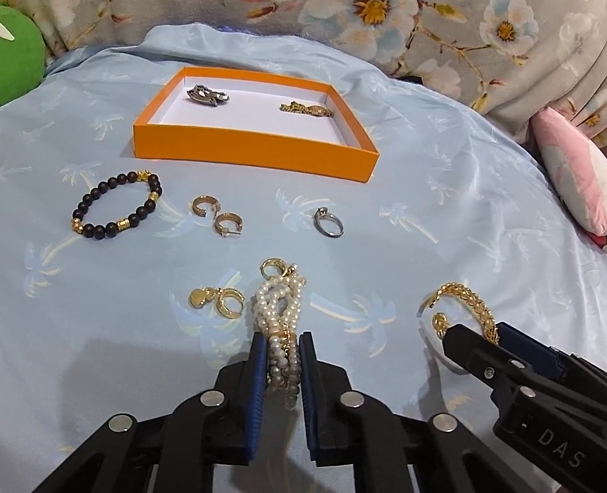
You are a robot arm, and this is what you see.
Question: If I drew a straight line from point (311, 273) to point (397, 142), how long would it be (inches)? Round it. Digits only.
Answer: 10

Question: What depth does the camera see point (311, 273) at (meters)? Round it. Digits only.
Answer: 0.17

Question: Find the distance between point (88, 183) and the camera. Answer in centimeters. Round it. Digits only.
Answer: 18

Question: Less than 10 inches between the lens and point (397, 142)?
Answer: no

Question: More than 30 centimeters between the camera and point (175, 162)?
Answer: no

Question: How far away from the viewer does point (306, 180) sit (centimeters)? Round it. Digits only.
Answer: 24

